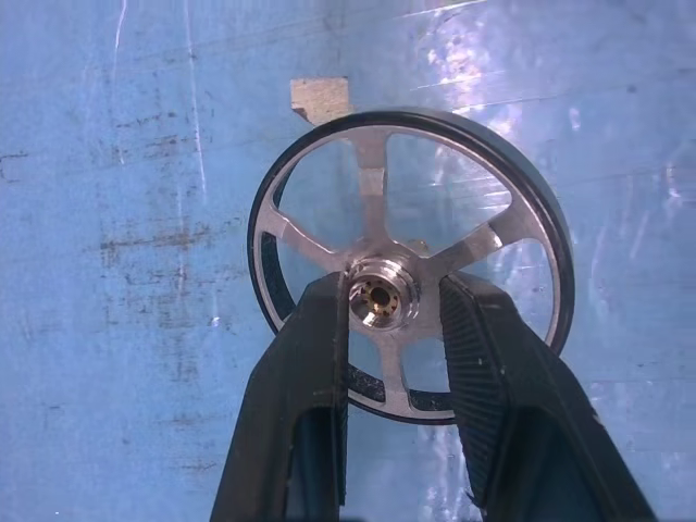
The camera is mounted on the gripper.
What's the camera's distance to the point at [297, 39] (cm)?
Around 17.9 cm.

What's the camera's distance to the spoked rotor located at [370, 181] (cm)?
Around 9.9 cm.

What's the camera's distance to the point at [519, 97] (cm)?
Around 16.4 cm.

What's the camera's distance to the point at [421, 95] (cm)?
Around 17.1 cm.

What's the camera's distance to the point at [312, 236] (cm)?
Around 11.4 cm.

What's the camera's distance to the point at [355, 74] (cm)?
Around 17.5 cm.

